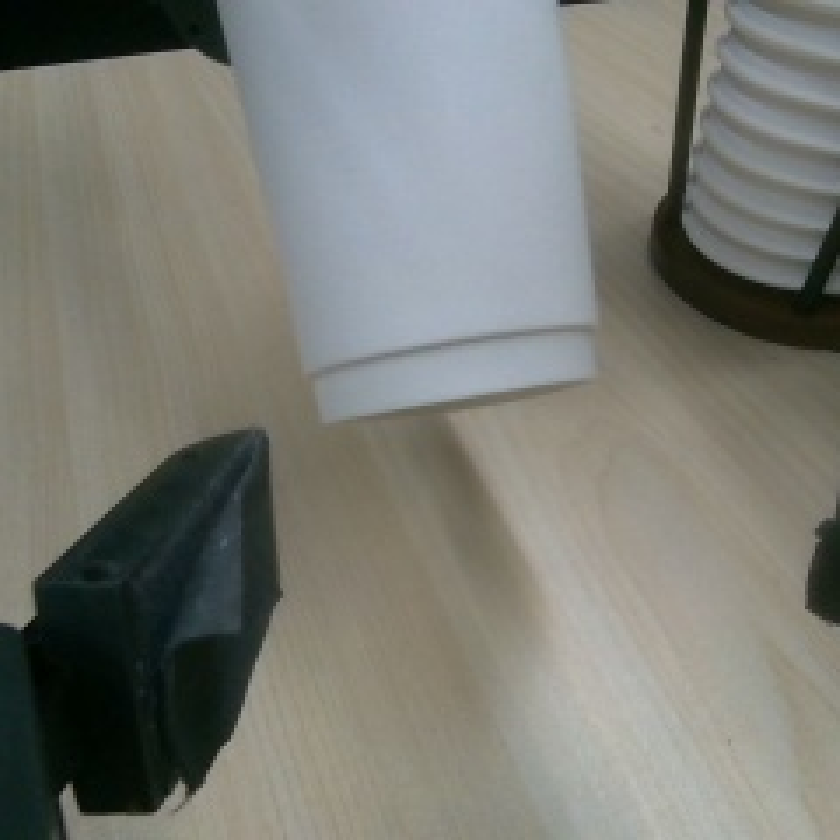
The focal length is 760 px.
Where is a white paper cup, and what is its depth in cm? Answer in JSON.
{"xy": [404, 96], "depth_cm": 12.6}
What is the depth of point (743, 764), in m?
0.164
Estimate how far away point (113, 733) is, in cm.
6.3
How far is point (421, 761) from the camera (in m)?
0.162
